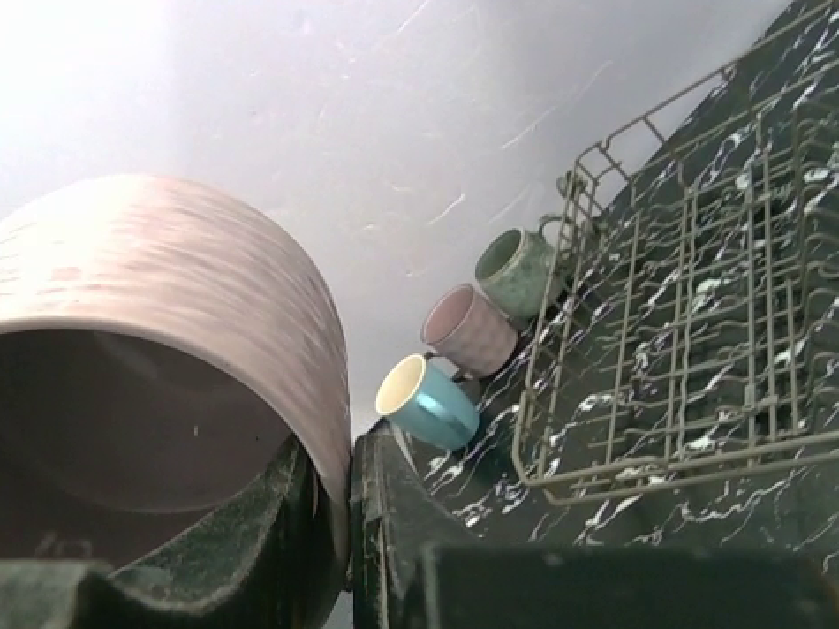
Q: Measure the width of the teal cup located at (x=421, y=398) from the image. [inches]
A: I'd put it at 3.1 in.
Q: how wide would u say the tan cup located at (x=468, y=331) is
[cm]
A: Around 11.3 cm across.
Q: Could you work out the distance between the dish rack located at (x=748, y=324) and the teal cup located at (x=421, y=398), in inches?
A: Just about 12.8 in.
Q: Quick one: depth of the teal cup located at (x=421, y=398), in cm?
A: Its depth is about 75.7 cm.
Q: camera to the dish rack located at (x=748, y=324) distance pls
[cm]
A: 57.2 cm or so.
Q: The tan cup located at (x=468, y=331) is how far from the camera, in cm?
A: It's about 81.8 cm away.
